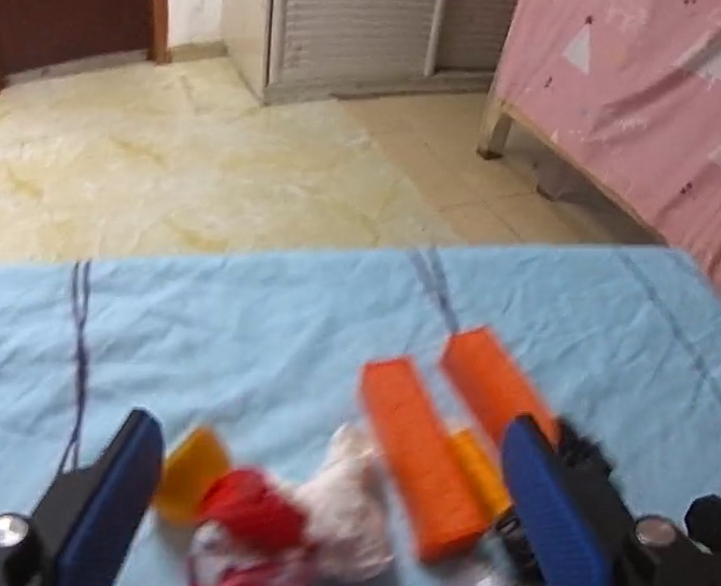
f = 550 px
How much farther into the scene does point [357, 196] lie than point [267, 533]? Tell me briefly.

Just about 5.1 ft.

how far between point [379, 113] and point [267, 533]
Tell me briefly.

approx 7.0 ft

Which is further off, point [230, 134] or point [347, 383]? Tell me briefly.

Point [230, 134] is the farther one.

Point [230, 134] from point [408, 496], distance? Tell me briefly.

Looks like 6.1 ft.

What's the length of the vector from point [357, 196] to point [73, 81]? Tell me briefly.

4.8 ft or so.

